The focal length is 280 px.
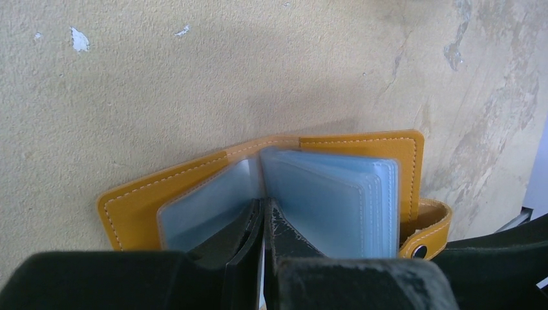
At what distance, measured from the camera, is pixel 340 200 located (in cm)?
12.5

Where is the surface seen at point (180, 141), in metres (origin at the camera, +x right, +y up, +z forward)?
(-0.043, 0.007, 0.123)

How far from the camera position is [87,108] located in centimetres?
10.1

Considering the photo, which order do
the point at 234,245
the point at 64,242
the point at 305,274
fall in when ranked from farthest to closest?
the point at 64,242 > the point at 234,245 > the point at 305,274

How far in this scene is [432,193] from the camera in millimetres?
277

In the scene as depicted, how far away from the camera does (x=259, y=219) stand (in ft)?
0.352

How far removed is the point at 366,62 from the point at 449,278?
137 millimetres

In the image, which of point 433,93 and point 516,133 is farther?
point 516,133

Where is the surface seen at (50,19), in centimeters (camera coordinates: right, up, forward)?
(-7.5, 4.5, 9.0)

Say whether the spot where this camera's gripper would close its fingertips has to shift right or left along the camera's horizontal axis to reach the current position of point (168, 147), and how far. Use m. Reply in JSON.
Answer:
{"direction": "left", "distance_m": 0.040}

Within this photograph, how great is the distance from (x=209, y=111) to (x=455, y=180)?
0.291 meters

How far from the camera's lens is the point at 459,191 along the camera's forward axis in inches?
12.44

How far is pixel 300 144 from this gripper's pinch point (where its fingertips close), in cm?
3.8

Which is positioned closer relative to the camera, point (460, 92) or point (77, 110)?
point (77, 110)

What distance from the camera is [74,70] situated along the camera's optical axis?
0.316 feet

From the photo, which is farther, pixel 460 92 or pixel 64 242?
pixel 460 92

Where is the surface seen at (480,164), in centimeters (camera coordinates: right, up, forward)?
(24.7, -0.8, 33.5)

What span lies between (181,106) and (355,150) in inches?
3.35

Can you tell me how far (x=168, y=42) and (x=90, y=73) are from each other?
0.031 m

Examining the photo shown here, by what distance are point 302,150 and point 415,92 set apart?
131 mm

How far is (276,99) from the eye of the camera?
0.147 m

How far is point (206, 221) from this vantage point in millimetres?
130

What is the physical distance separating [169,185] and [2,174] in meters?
0.054

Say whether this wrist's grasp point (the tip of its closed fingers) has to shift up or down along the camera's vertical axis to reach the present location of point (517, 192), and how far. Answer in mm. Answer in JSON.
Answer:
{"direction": "down", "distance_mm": 32}

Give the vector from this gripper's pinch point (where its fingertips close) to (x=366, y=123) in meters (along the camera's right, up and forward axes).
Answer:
(0.070, 0.049, 0.045)

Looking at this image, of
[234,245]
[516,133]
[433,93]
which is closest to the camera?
[234,245]

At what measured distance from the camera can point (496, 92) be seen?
0.314 metres
